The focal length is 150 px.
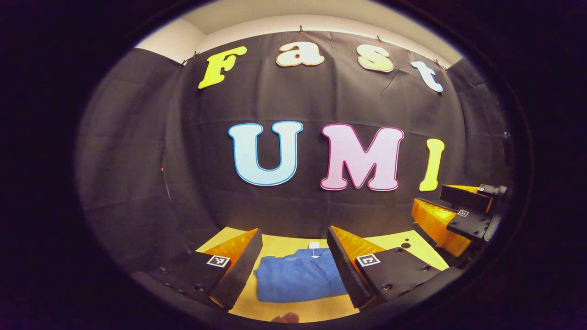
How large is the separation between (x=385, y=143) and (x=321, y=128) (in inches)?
10.92

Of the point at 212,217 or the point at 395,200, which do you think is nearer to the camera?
the point at 395,200

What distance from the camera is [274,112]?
56.7 centimetres

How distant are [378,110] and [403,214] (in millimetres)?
576

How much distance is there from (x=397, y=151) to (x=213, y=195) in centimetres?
97.9

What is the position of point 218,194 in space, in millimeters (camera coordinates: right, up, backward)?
(-422, -156, -738)

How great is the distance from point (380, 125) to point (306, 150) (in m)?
0.332

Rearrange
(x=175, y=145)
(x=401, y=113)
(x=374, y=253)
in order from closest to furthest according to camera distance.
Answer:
1. (x=374, y=253)
2. (x=401, y=113)
3. (x=175, y=145)

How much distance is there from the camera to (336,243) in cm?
10.3

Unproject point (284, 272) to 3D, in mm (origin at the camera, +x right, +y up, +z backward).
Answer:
(-34, -428, -409)

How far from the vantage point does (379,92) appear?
0.457 m

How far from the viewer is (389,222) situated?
1.918 feet

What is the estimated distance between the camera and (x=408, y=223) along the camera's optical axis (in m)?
0.560

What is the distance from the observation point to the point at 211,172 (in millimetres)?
711

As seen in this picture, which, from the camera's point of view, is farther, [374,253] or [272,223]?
[272,223]

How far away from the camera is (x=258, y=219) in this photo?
0.725 m

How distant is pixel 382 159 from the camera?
0.529 metres
